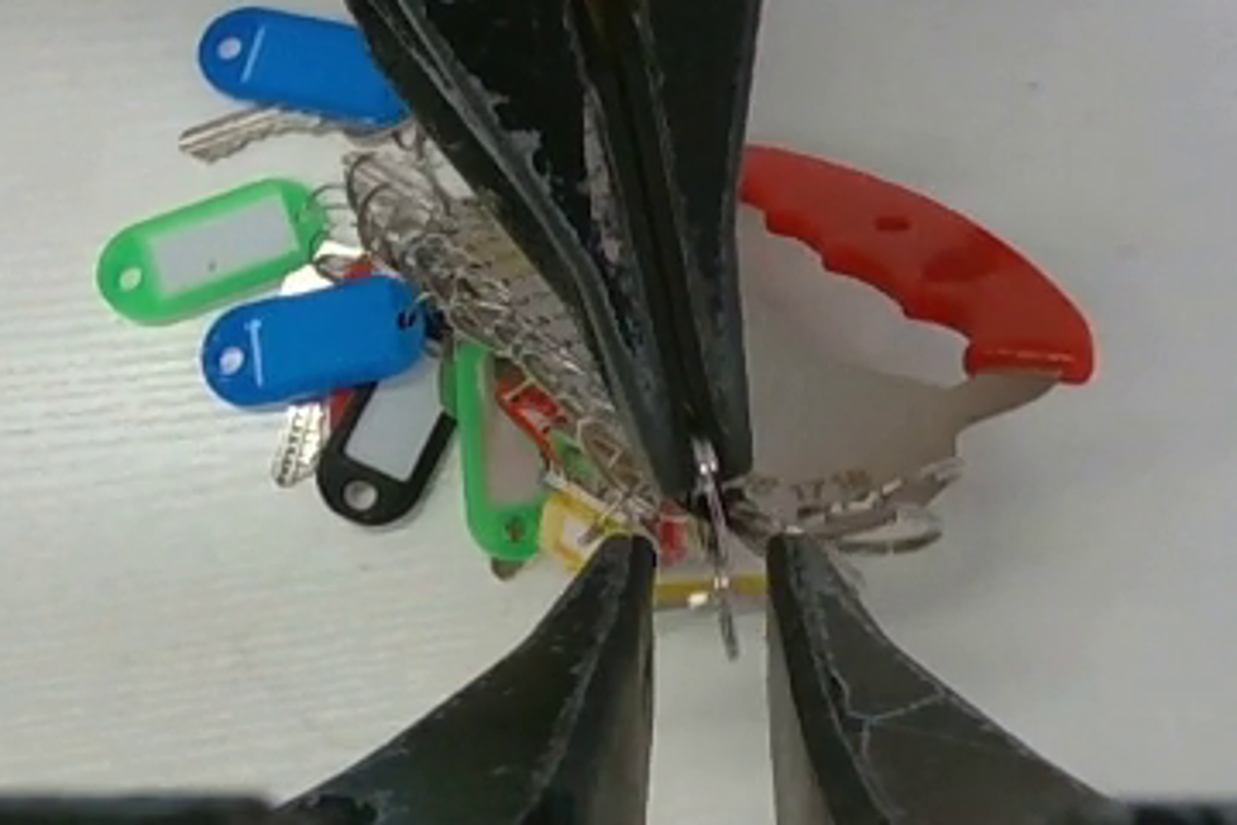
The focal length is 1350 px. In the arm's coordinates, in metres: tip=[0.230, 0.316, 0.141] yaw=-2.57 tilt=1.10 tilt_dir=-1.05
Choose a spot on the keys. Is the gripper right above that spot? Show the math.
Keys: at (300, 342)
Spot straight below the gripper: (653, 619)
Offset right in the image ≈ -0.074 m
Offset up in the image ≈ 0.056 m
Image right, in the arm's axes = (cos(yaw), sin(yaw)) = (cos(-2.57), sin(-2.57)) = (-0.841, -0.541)
Image up, in the arm's axes = (-sin(yaw), cos(yaw)) = (0.541, -0.841)
Move = offset right * image right + offset up * image up = -0.074 * (-0.841, -0.541) + 0.056 * (0.541, -0.841) = (0.093, -0.007) m
Target = tip + move = (0.230, 0.316) + (0.093, -0.007) = (0.323, 0.309) m
Length of the move = sqrt(0.093^2 + (-0.007)^2) = 0.093 m
Lined up (within 0.02 m)? 0.093 >= 0.02, so no
